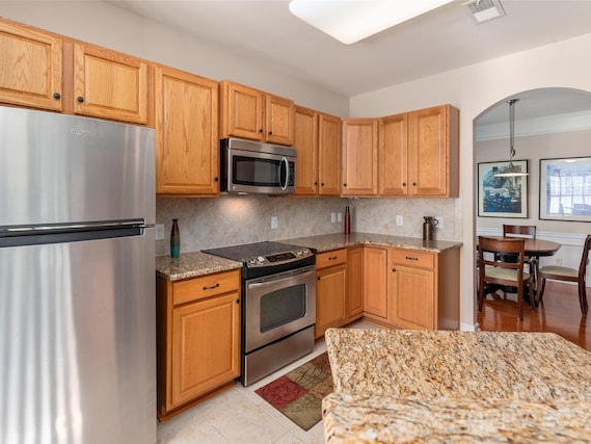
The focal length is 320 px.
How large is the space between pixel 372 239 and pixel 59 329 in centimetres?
285

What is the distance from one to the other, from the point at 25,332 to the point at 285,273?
1601 millimetres

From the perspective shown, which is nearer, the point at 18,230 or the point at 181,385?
the point at 18,230

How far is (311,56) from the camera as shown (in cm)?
301

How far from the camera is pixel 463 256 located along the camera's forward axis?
3.32m

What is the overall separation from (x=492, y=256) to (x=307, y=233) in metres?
3.80

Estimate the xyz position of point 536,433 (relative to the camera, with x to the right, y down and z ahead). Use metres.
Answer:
(0.43, 0.37, 0.58)

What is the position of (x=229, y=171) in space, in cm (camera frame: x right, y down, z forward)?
(-50, -38, 240)

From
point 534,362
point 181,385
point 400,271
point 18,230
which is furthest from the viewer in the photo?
point 400,271

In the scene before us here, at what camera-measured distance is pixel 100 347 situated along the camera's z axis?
5.00 feet

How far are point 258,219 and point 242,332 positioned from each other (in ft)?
3.92

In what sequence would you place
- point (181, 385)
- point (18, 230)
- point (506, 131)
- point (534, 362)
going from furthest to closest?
point (506, 131) → point (181, 385) → point (18, 230) → point (534, 362)

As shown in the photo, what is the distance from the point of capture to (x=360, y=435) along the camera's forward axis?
57cm

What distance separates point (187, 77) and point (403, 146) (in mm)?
2260

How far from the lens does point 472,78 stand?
3245 mm

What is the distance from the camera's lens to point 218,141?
2417mm

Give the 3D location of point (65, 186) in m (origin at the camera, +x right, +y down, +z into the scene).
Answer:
(-1.03, -0.16, 1.41)

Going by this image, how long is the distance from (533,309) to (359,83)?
3.54 meters

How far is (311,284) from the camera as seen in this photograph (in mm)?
2787

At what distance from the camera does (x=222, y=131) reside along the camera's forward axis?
244 centimetres

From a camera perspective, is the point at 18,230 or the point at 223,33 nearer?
the point at 18,230

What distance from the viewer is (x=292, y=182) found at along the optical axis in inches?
113
